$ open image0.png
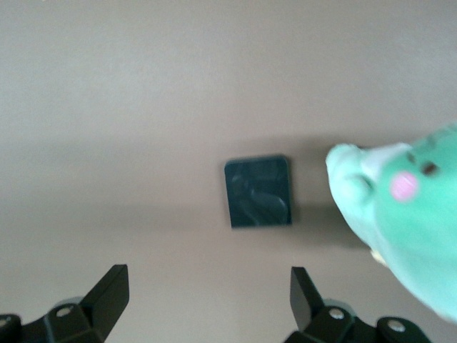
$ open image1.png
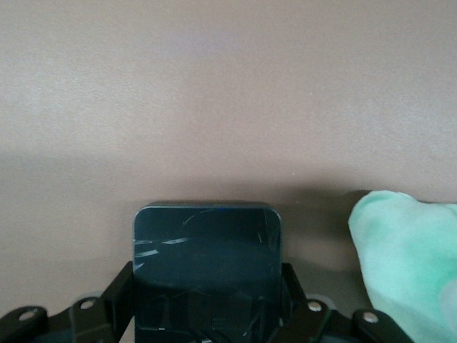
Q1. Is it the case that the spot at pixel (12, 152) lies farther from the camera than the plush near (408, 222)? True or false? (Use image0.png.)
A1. True

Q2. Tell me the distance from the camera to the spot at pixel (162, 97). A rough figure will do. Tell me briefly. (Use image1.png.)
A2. Somewhere near 6 in.

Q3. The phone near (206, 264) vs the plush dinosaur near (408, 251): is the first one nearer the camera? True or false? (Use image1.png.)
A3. False

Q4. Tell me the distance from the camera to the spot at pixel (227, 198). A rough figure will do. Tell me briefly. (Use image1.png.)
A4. Looks like 6 in.

